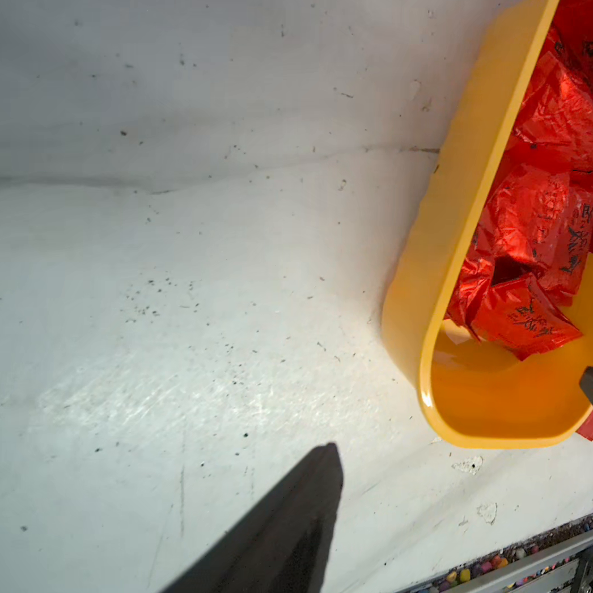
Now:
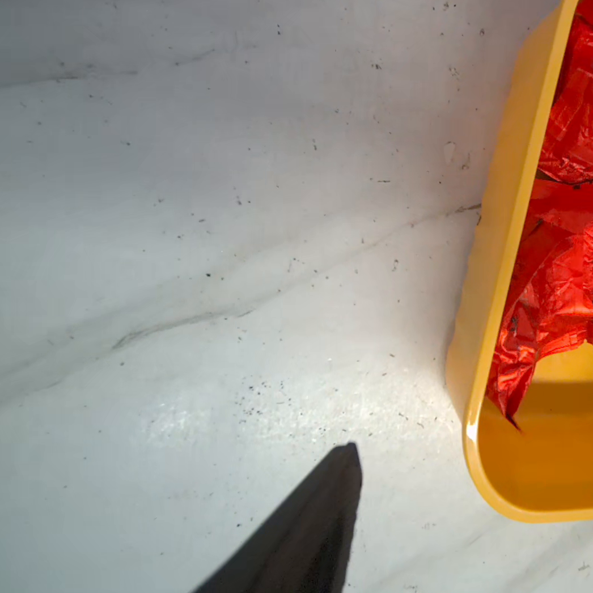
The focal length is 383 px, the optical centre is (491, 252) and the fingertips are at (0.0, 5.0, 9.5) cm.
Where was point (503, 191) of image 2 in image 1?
[471, 140]
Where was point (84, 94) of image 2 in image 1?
out of view
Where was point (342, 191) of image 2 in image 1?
[302, 90]
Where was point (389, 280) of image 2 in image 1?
[333, 199]
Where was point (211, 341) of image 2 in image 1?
[110, 213]
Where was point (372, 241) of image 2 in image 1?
[323, 153]
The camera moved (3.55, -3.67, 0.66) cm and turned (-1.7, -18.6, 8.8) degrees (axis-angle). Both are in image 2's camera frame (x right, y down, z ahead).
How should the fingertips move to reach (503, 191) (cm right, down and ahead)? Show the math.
Same point in image 1: (471, 140)
Lens distortion: small
With the camera's turn undone = (471, 140) rotated by (1.7, 18.6, -8.8) degrees = (579, 119)
Shift in x = 579 - 503 = 76 px
Pixels from centre = 579 - 491 = 88 px
Depth = (focal length * move right - pixels from centre * move ahead) / shift = (383 * 3.55 - 88 * 0.66) / 76 = (1359.65 - 58.08) / 76 = 1301.57 / 76 = 17.1 cm
Right of the camera = (x - centre x) * depth / focal length = (503 - 491) * 17.1 / 383 = 0.5 cm
Down from the camera = (y - centre y) * depth / focal length = (191 - 252) * 17.1 / 383 = -2.7 cm
From the fingertips = (right, down, depth) - fingertips = (0.5, -2.7, 17.1) - (0.0, 5.0, 9.5) = (0.5, -7.7, 7.6) cm
Between the fingers? no
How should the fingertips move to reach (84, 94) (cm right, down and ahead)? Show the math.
Same point in image 1: out of view, so can't triangulate
Estimated depth: about 14.2 cm
Right of the camera: about -15.1 cm
Down from the camera: about -5.5 cm
From the fingertips = (right, down, depth) - fingertips = (-15.1, -5.5, 14.2) - (0.0, 5.0, 9.5) = (-15.1, -10.5, 4.7) cm
Between the fingers? no
